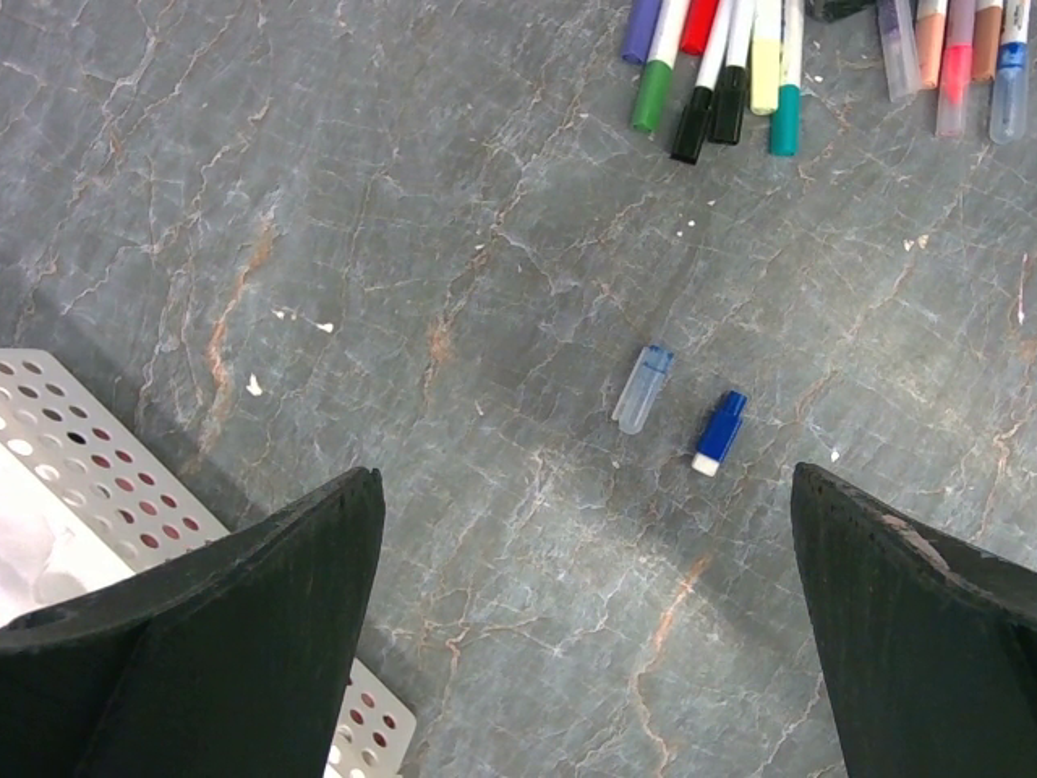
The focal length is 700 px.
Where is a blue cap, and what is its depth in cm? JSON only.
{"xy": [721, 428], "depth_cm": 33.2}
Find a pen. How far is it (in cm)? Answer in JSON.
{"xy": [1008, 89], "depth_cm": 32.3}
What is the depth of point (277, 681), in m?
0.10
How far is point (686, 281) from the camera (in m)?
0.34
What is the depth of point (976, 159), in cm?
32.9
